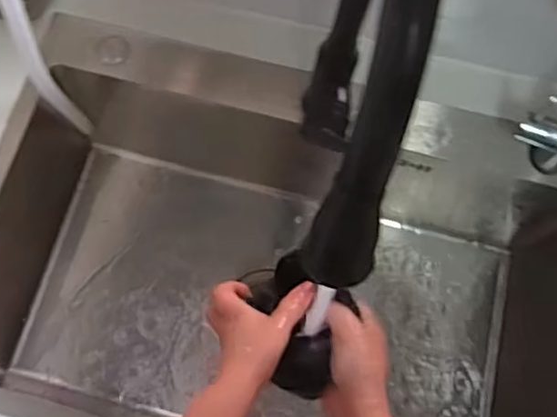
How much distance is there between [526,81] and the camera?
27.19 inches

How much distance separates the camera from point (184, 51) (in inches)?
27.42

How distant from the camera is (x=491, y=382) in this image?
0.76 metres

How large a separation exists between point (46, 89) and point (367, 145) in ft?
1.51

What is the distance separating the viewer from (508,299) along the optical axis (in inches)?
31.54

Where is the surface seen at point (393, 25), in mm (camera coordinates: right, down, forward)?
(51, -84, 285)

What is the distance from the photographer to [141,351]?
761 mm

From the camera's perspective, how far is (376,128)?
12.26 inches

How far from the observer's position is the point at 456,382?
0.76 meters

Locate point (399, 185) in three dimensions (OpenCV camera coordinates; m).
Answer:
(0.150, -0.029, 0.799)

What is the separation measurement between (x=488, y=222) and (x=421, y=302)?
0.13m

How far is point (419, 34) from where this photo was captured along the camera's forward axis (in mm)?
284

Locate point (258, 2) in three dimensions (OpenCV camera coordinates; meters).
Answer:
(-0.024, -0.225, 0.667)

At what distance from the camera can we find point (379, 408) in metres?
0.48

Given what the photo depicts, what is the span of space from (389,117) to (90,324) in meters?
0.57
